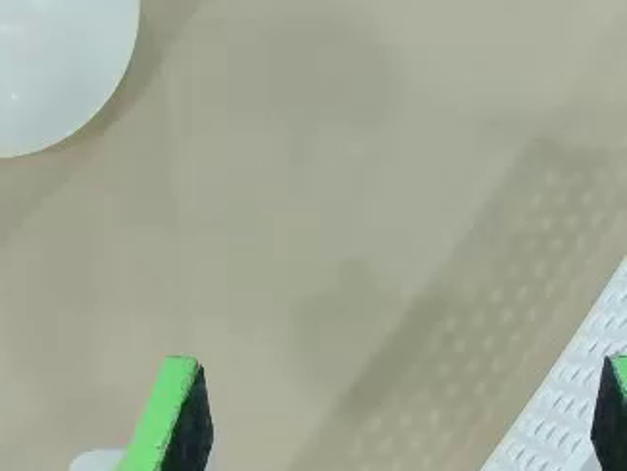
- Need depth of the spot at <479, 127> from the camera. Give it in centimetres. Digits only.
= 27.0
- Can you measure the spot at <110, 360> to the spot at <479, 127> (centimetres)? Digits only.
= 17.0
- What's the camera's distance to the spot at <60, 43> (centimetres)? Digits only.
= 20.7
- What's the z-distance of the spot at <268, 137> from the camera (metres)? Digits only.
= 0.263
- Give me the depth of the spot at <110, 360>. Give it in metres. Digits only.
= 0.254
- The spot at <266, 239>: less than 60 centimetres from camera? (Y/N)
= Y
